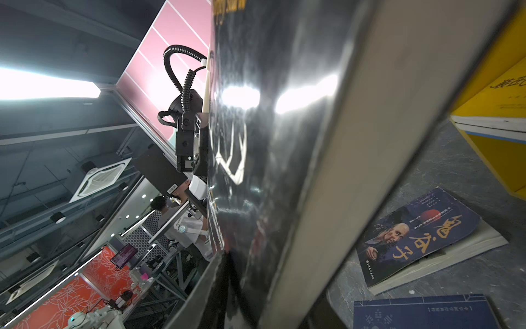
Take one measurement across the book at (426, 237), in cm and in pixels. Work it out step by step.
Physical size ≈ 14.2 cm
Edge pixels: (412, 201), (439, 269)
Size in the image = √((439 - 412)² + (269 - 201)²) = 73 px
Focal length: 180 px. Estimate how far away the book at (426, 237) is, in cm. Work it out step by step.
Depth = focal length × physical size / size in the image = 180 × 14.2 / 73 = 35.0 cm
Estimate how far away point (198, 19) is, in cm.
66.4
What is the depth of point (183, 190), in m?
0.950
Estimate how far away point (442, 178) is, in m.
0.413
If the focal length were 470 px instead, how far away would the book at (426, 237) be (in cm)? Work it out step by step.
Depth = focal length × physical size / size in the image = 470 × 14.2 / 73 = 91.4 cm
